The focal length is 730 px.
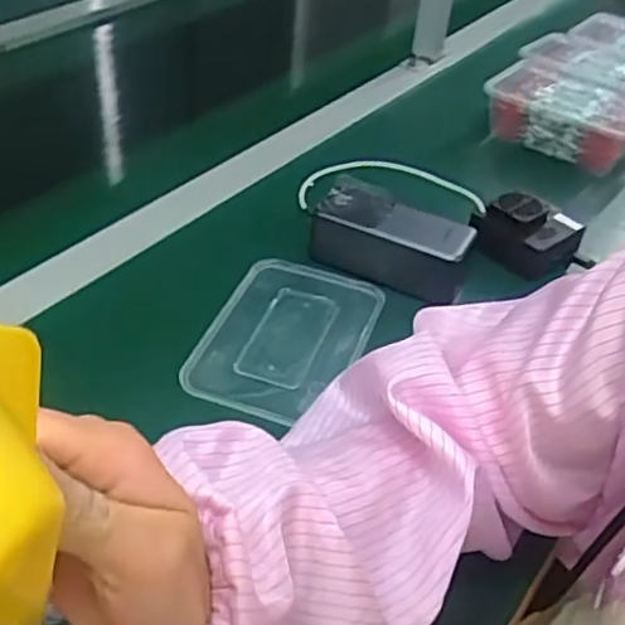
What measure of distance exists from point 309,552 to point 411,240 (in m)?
0.356

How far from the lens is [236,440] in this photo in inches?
12.42

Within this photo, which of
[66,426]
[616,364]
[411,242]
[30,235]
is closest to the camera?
[66,426]

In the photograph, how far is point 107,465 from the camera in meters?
0.220

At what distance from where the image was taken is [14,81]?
0.913 m

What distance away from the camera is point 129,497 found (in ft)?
0.730

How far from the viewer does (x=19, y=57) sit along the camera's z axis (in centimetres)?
92.3

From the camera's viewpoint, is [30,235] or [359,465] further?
[30,235]

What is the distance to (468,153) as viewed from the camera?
80.2 centimetres

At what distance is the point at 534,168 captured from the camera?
0.802 meters

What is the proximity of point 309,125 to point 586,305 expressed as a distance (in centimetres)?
53.6

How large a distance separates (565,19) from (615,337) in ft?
3.276

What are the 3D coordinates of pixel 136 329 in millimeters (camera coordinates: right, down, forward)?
(-157, 15, 652)

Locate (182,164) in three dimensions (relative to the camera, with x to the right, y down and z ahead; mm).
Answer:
(-181, -204, 1023)

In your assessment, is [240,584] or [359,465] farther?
[359,465]

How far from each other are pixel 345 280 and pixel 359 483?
0.980 ft

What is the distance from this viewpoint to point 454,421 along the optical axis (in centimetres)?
35.7

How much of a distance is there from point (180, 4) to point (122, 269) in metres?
0.665

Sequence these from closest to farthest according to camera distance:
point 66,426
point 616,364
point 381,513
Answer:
point 66,426 < point 616,364 < point 381,513

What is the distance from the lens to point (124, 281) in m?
0.608

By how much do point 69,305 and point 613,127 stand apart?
55.0 cm

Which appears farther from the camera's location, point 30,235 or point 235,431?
point 30,235

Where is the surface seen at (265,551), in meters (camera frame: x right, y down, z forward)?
(-0.018, 0.091, 0.274)
